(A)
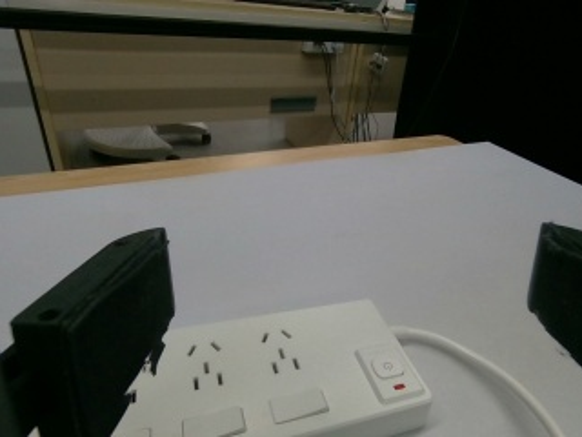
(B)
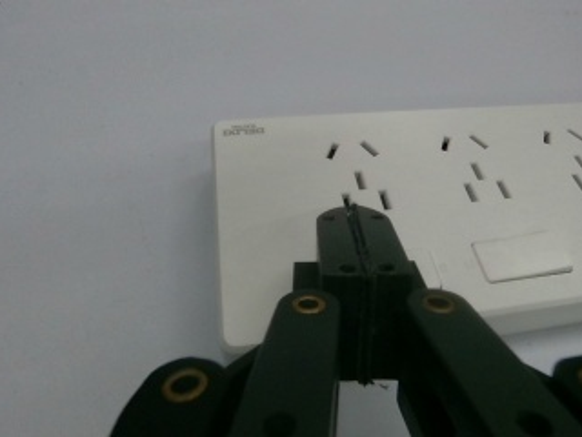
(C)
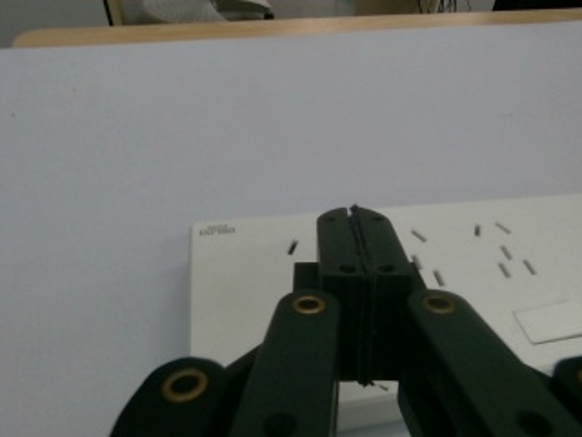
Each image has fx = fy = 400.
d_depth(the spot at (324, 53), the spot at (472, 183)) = 5 in.
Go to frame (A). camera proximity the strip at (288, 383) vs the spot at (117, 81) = The strip at (288, 383).
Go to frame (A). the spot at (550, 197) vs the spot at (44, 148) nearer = The spot at (550, 197).
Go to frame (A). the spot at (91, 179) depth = 19 in.
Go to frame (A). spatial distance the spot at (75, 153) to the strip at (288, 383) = 75 in.
